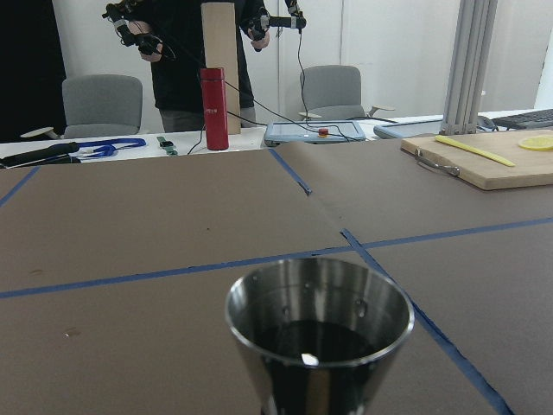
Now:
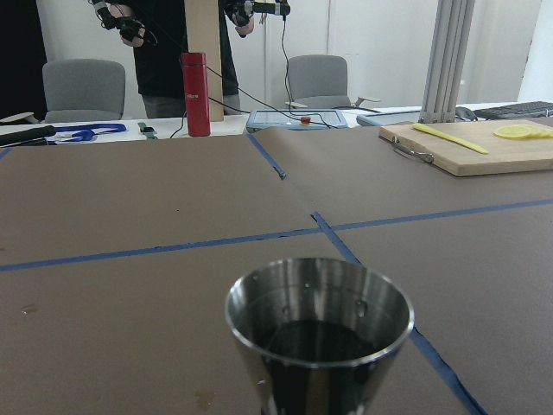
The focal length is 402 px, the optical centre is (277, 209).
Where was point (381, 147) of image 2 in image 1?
[404, 160]
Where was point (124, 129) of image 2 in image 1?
[144, 143]
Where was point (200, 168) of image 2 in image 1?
[226, 184]
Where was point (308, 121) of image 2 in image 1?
[325, 133]
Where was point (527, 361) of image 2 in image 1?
out of view
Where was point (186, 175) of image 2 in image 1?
[212, 192]
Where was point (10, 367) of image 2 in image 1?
[58, 393]
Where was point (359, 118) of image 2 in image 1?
[376, 128]
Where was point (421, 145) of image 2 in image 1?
[445, 158]
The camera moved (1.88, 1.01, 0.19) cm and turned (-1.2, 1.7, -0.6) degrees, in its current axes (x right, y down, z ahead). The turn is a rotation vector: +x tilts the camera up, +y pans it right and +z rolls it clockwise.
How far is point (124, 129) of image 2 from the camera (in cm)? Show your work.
Same point in image 1: (144, 143)
Lens distortion: small
Without the rotation = (144, 143) rotated by (1.2, -1.7, 0.6) degrees = (131, 132)
Disparity in x = 131 - 124 = 7 px, too small to triangulate
Depth ≈ 120.8 cm
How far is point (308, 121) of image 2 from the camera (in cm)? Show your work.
Same point in image 1: (325, 133)
Lens distortion: small
Without the rotation = (325, 133) rotated by (1.2, -1.7, 0.6) degrees = (314, 125)
Disparity in x = 314 - 308 = 6 px, too small to triangulate
Depth ≈ 114.7 cm
